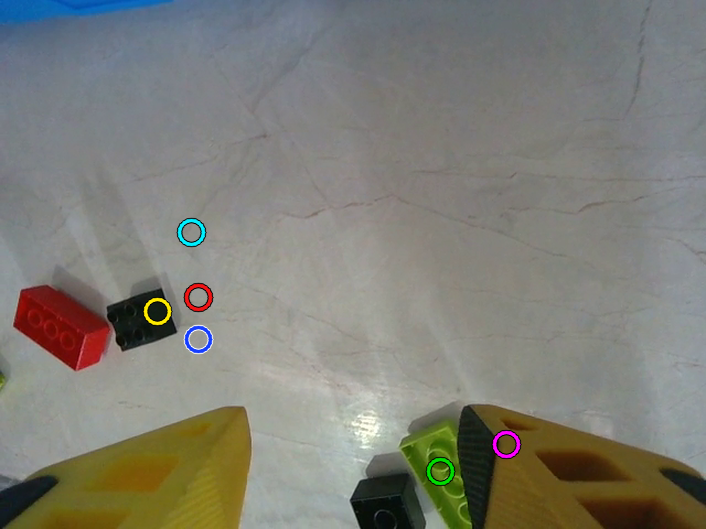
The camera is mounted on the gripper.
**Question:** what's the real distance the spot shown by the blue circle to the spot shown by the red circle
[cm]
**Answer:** roughly 2.8cm

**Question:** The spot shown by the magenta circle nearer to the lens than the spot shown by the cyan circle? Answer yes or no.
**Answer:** yes

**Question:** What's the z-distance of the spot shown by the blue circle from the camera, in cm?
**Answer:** 28.5cm from the camera.

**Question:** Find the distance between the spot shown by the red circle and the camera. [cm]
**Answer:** The camera is 28.0cm from the spot shown by the red circle.

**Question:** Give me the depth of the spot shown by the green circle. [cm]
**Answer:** Maybe 22.9cm.

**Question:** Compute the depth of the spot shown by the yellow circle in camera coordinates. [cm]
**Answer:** The depth is 28.1cm.

